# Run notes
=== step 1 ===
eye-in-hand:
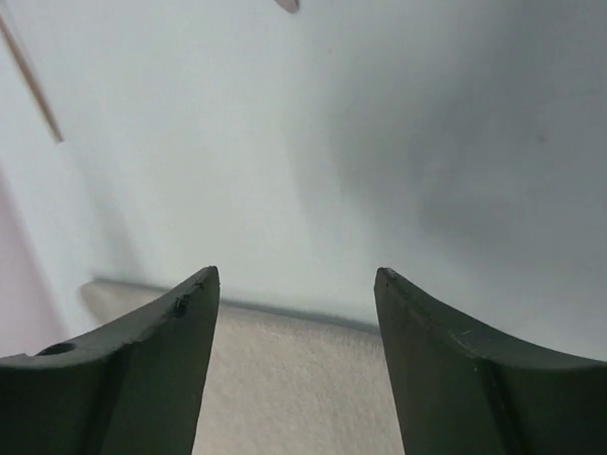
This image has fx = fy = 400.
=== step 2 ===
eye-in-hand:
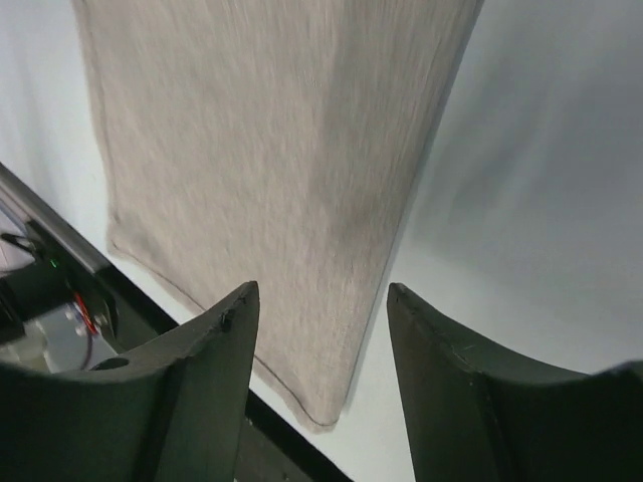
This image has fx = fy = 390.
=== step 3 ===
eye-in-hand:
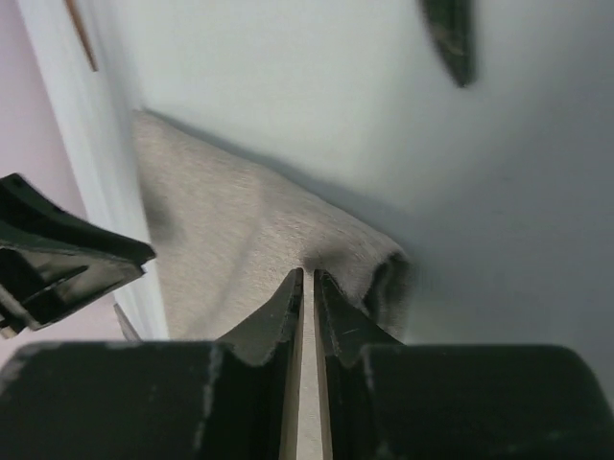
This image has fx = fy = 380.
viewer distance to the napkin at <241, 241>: 9.7 inches
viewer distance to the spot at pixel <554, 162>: 3.8 inches
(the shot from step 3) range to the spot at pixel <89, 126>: 18.5 inches
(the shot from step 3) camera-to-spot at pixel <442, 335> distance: 5.6 inches
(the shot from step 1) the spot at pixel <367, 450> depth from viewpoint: 9.7 inches
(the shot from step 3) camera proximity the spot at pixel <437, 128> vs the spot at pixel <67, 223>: the spot at pixel <437, 128>
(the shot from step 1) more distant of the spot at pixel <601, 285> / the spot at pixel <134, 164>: the spot at pixel <134, 164>
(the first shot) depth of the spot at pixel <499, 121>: 5.4 inches
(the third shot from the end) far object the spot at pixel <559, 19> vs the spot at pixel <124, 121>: the spot at pixel <124, 121>
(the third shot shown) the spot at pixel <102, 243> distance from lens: 11.4 inches
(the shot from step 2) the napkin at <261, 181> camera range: 8.5 inches
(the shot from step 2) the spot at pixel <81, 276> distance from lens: 17.8 inches
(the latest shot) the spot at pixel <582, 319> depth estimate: 4.1 inches
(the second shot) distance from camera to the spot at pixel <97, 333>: 20.2 inches
